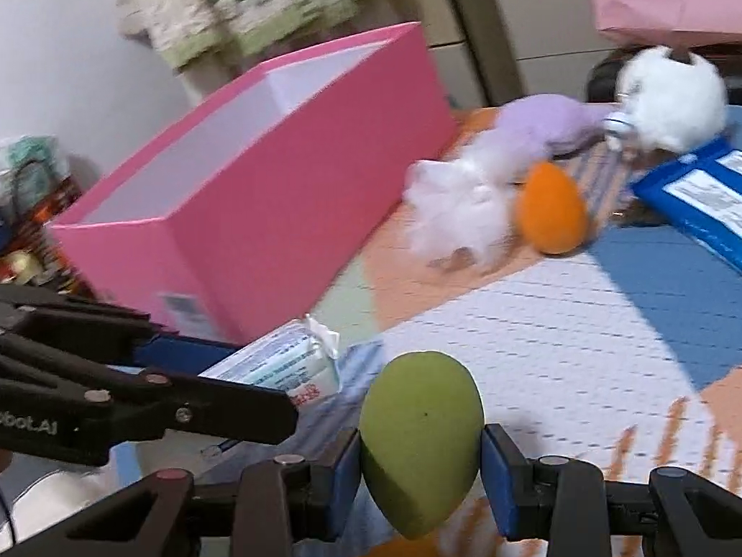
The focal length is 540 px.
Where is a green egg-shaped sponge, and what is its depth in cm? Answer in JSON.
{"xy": [420, 422], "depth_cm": 13.8}
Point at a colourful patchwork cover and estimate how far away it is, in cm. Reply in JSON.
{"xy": [633, 357], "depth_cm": 22.3}
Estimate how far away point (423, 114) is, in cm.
41.4
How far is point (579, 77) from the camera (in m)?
1.01
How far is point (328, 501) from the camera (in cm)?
9.9
